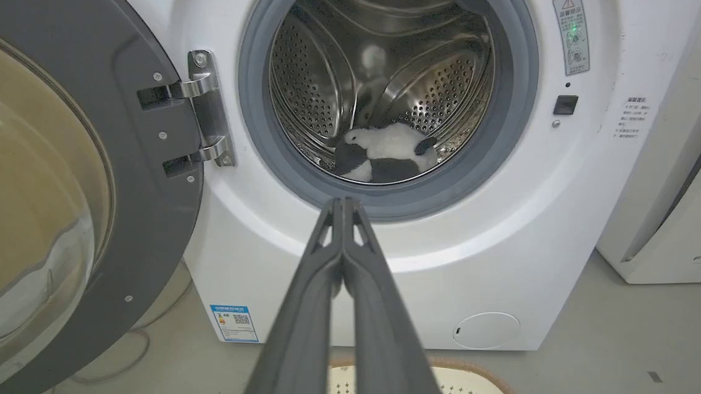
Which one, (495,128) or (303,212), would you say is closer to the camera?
(495,128)

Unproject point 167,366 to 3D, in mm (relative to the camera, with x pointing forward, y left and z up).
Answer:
(583, 361, -334)

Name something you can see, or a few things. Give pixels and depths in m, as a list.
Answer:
- plush toy [385,154]: 0.610 m

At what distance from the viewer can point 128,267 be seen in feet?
1.068

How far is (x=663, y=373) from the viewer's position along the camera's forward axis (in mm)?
531

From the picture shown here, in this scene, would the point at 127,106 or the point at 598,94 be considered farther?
the point at 598,94

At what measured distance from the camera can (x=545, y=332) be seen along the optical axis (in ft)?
1.733

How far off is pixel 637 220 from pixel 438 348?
1.782 ft

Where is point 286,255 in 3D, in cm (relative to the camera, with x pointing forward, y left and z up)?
(45.5, 9.8, -8.9)

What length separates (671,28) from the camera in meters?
0.272

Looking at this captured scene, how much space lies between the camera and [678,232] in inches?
23.37

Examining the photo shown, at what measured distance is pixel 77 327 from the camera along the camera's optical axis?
306 mm

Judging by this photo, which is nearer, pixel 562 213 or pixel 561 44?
pixel 561 44

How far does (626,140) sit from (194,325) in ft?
2.673

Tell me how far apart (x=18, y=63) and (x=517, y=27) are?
431 millimetres

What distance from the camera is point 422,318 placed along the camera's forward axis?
1.700 feet

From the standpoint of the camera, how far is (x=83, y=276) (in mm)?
231

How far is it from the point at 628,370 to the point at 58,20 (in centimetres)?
93.8
